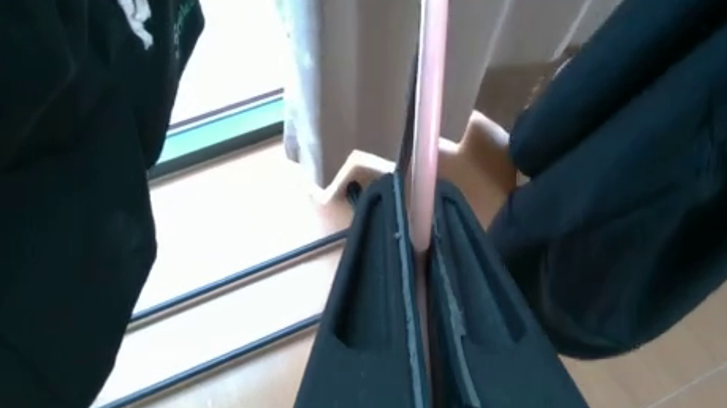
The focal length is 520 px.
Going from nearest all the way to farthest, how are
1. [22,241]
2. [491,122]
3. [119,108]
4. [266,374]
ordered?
1. [22,241]
2. [119,108]
3. [266,374]
4. [491,122]

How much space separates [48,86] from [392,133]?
0.938 m

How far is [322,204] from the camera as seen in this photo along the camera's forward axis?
124.2 cm

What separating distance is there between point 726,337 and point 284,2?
1154 millimetres

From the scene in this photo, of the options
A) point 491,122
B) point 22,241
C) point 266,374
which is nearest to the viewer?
point 22,241

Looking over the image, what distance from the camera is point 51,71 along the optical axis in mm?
277

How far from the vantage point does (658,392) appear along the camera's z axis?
1.062m

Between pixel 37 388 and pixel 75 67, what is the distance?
0.233m

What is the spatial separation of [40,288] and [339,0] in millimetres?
589

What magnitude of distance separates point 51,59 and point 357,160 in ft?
3.277

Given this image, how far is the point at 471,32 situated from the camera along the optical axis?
38.06 inches

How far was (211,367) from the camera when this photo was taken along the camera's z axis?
1.059 m

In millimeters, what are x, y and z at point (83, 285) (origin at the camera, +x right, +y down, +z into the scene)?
(-220, 64, 405)

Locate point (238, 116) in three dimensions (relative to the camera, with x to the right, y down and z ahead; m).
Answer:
(-0.313, -0.221, 1.299)

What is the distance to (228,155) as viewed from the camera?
1299 mm

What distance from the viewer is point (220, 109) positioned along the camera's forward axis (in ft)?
4.283

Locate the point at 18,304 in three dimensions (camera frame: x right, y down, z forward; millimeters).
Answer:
(-230, 67, 342)

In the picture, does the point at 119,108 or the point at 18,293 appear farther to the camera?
the point at 119,108

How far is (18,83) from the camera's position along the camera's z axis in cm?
25.8

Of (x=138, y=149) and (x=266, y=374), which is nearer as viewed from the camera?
(x=138, y=149)

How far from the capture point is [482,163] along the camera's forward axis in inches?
50.98

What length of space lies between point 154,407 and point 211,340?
0.166 meters

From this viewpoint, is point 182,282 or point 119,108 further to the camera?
point 182,282
